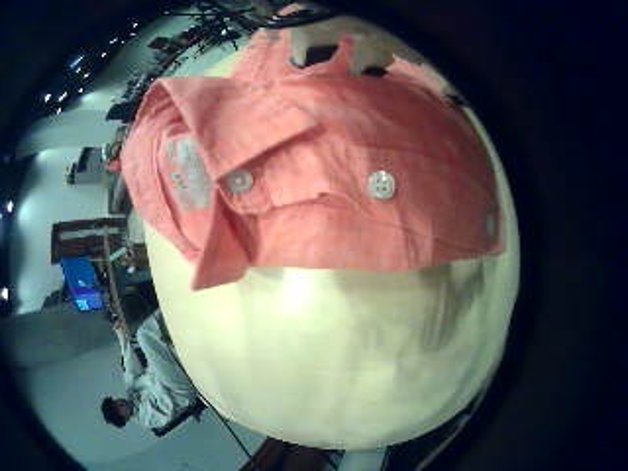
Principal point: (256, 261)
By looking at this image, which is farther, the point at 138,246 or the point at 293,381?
the point at 138,246

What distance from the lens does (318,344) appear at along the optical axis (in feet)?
0.374

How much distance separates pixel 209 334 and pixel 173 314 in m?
0.113

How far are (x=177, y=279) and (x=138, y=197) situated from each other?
0.172m

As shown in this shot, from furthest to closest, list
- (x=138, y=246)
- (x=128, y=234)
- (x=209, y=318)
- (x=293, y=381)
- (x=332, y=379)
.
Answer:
(x=128, y=234)
(x=138, y=246)
(x=209, y=318)
(x=293, y=381)
(x=332, y=379)

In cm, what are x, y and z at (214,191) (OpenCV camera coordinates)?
(-1.9, -3.2, 6.3)

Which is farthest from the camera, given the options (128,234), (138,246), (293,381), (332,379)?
(128,234)

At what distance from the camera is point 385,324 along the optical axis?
83mm

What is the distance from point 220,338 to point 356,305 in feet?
0.560

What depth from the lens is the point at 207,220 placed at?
91 mm

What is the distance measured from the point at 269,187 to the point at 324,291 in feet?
0.285

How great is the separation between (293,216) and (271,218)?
1.1cm

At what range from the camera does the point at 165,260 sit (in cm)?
24.1

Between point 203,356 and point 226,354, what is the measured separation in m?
0.076

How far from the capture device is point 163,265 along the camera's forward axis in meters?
0.250

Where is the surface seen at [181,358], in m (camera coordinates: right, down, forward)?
(-0.184, 0.237, 0.293)

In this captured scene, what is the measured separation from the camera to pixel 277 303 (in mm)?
131

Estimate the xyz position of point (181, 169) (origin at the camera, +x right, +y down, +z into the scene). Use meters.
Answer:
(-0.042, -0.051, 0.067)

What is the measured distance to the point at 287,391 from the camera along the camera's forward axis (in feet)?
0.457

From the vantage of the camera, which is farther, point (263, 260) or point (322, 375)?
point (322, 375)

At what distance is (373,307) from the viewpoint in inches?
3.48

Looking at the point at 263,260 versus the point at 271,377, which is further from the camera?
the point at 271,377

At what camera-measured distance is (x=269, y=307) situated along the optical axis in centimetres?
13.6
